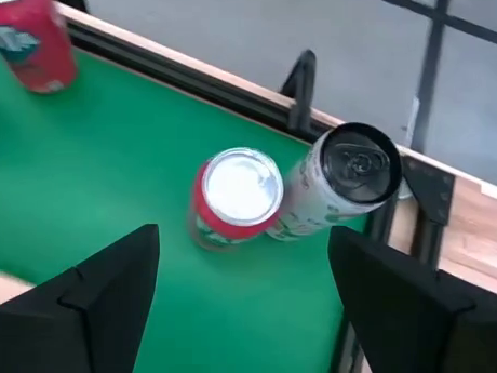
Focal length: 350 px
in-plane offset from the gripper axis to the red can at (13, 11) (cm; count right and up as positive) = -17, 8
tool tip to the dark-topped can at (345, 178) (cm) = 13
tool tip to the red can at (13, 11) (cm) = 27
